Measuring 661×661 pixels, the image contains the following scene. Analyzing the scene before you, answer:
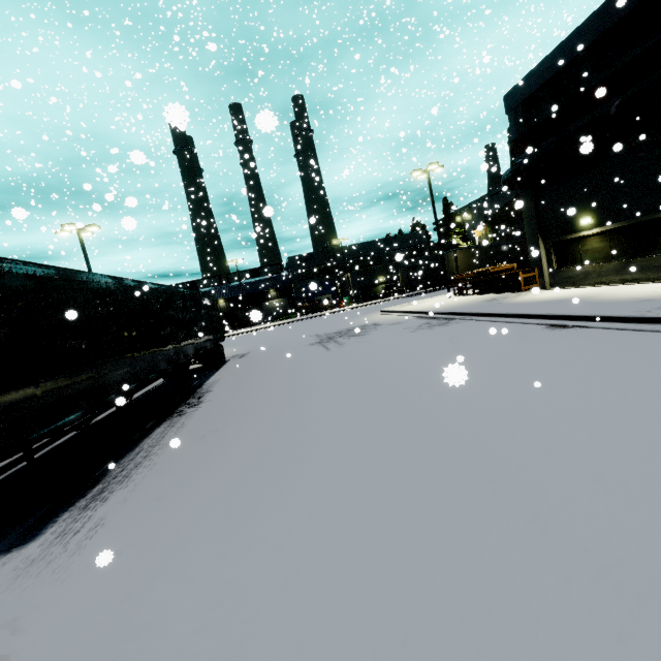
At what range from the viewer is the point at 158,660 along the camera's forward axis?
2.47 meters

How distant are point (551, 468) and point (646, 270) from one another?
49.7ft

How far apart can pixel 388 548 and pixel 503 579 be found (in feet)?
3.12

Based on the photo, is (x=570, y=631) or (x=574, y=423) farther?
(x=574, y=423)

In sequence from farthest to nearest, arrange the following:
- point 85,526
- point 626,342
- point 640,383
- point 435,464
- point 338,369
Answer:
point 338,369 → point 626,342 → point 640,383 → point 85,526 → point 435,464

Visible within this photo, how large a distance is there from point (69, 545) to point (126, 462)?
2611mm

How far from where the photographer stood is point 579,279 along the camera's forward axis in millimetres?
16688

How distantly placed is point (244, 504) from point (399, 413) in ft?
10.2

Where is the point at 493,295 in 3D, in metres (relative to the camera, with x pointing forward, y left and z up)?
(20.48, -10.08, 2.14)

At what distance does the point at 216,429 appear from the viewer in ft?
24.6

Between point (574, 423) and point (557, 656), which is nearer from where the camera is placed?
point (557, 656)

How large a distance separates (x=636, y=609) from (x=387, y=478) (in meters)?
2.36

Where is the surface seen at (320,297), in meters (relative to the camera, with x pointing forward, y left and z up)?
(57.00, 1.69, 5.61)

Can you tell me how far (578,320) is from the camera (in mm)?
9906

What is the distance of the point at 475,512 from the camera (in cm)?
325

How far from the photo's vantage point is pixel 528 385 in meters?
6.11

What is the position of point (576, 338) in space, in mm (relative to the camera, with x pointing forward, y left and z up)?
(8477, -6318, -199)

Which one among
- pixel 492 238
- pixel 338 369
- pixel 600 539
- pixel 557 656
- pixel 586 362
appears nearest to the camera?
pixel 557 656

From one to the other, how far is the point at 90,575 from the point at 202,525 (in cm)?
116

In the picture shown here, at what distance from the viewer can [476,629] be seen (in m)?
2.21

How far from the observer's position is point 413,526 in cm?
325

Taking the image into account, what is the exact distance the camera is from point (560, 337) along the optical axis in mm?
8898

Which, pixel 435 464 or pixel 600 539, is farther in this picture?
pixel 435 464
